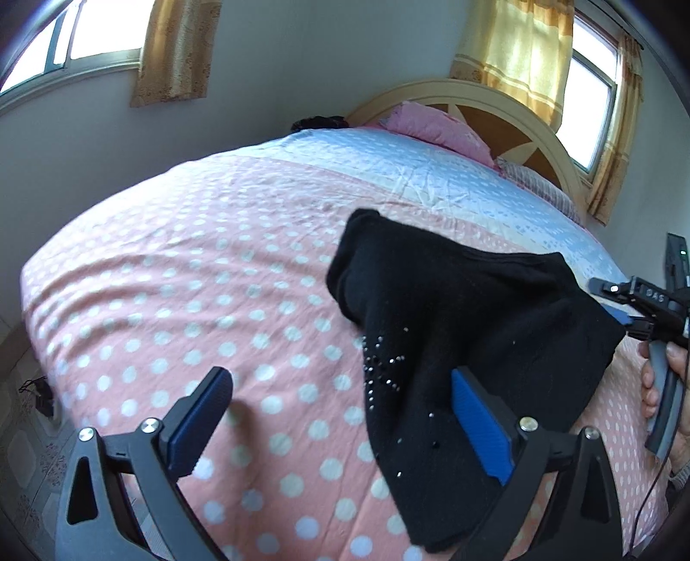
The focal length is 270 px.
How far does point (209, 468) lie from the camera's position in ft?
0.275

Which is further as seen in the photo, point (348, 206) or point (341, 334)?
point (348, 206)

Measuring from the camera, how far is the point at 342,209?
0.277 m

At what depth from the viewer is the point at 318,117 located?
136.6 cm

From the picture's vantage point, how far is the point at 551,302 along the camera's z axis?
0.557ft

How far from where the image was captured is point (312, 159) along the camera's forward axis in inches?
16.68

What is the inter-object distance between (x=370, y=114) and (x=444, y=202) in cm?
157.5

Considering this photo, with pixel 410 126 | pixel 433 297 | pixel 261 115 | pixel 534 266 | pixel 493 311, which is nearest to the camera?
pixel 433 297

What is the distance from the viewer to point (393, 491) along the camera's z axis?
0.090 meters

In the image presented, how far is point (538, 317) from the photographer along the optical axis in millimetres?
154

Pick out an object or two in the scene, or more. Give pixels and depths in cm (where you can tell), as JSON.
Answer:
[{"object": "black pants", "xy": [475, 319], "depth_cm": 12.9}, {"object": "tiled floor", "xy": [26, 453]}, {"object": "pink pillow", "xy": [436, 130], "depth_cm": 110.3}, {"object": "pink dotted bedspread", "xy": [194, 281], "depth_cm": 15.8}, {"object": "wooden headboard", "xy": [552, 147]}]

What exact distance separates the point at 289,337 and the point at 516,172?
5.615 ft

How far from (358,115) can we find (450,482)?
1.989 metres

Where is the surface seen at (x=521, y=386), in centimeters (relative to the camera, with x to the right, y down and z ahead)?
(10.7, 5.3, 11.8)

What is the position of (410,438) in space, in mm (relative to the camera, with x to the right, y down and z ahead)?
(31, 59, 95)

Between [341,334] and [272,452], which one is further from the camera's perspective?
[341,334]

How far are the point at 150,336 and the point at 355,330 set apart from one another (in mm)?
123

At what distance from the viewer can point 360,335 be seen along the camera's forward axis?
156 mm
